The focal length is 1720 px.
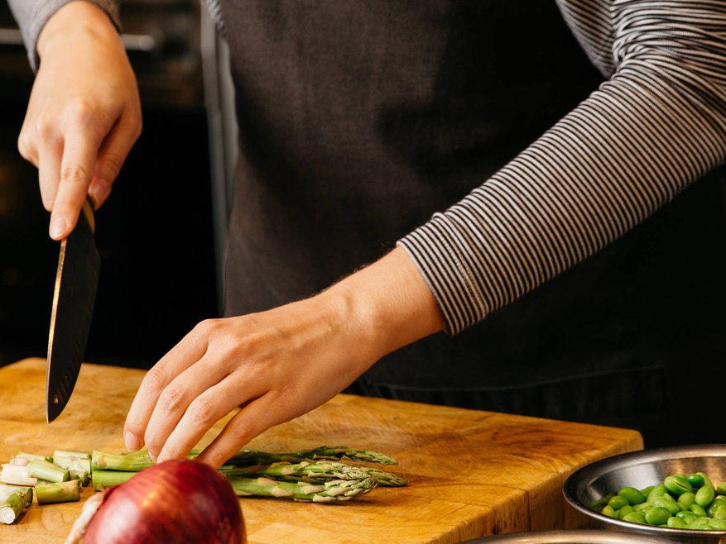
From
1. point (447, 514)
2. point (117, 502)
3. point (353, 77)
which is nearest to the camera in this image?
point (117, 502)

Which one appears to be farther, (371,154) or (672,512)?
(371,154)

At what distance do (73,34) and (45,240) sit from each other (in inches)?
51.2

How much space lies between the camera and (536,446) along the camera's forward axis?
1340 mm

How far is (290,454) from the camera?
1.30 meters

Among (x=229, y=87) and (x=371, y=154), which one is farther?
(x=229, y=87)

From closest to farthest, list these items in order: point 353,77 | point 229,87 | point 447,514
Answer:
point 447,514
point 353,77
point 229,87

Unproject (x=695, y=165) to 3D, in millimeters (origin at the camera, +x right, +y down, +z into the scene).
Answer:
(251, -80, 1308)

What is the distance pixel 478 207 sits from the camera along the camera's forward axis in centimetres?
125

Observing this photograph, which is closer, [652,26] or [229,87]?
[652,26]

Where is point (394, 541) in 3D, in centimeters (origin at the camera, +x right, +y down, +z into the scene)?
(2, 18, 116)

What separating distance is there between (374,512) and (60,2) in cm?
63

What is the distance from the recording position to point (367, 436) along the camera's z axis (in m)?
1.38

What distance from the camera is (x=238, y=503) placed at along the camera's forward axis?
1.06 m

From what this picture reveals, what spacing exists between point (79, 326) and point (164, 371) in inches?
8.4

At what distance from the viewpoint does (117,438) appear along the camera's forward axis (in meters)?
1.37

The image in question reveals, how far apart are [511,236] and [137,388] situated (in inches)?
14.4

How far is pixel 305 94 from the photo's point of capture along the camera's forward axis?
1.54 m

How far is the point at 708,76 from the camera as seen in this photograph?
4.25 feet

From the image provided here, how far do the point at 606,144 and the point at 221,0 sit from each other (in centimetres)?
47

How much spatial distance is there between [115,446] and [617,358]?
1.50 feet

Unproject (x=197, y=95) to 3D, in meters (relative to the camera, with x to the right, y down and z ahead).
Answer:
(-0.26, -0.27, 2.65)

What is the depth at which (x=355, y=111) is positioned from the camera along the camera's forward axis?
152 centimetres
